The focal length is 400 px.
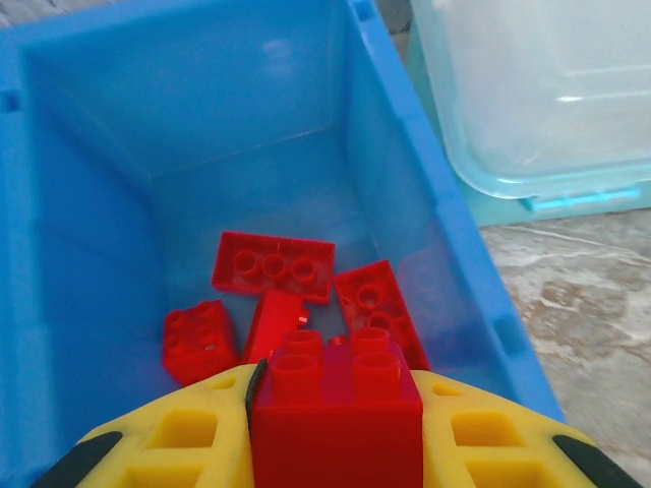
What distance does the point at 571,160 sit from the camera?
0.171 meters

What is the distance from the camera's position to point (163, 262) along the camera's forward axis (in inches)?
9.33

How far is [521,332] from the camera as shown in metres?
0.121

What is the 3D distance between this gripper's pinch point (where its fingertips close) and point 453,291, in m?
0.066

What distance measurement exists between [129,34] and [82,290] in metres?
0.108

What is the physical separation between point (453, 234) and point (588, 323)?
0.157 m

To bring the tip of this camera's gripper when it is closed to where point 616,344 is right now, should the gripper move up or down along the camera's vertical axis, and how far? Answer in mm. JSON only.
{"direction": "down", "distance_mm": 22}

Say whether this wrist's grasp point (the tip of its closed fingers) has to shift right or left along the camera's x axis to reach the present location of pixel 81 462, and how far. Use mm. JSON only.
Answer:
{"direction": "left", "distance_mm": 36}

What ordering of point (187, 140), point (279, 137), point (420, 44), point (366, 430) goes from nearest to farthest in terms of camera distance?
point (366, 430), point (420, 44), point (187, 140), point (279, 137)

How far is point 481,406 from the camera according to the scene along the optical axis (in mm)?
70

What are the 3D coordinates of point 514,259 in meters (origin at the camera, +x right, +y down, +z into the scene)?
(0.112, 0.009, 0.243)

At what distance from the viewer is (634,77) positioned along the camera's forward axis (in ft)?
0.450

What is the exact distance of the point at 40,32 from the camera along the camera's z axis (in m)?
0.158

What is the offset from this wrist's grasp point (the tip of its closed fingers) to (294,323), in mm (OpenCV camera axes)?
(-19, 4, 102)

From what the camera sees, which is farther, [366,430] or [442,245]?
[442,245]

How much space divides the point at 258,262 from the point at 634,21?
0.617 feet

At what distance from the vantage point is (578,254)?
24.3 centimetres

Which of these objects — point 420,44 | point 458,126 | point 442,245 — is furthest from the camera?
point 420,44

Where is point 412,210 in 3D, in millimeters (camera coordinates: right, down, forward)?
(33, -13, 159)

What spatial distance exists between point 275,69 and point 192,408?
0.604 ft

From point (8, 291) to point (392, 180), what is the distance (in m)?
0.145

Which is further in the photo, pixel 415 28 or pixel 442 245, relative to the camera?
pixel 415 28

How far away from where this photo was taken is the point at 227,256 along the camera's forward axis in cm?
21.9

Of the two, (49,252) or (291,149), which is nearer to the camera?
(49,252)

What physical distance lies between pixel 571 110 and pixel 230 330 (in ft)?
0.608

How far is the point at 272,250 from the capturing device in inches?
8.62

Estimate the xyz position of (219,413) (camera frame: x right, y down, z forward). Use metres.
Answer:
(-0.019, 0.029, 0.068)
